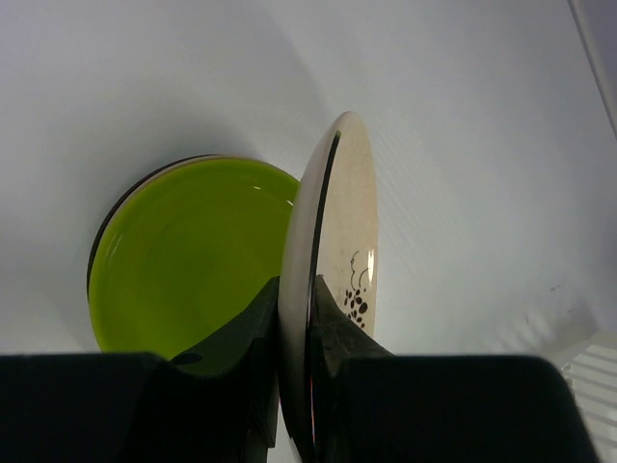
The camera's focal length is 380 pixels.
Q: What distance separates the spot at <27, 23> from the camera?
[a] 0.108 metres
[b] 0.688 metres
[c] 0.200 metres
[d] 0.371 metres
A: c
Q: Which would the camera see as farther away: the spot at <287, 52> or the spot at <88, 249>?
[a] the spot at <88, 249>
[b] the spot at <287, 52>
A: b
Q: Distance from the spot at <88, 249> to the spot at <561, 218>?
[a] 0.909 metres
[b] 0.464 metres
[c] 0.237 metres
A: b
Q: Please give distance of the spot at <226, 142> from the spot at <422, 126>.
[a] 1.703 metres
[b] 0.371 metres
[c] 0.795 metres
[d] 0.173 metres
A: d
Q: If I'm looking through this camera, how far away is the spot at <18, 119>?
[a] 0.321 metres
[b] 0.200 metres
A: b
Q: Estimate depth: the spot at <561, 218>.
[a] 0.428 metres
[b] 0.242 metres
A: a
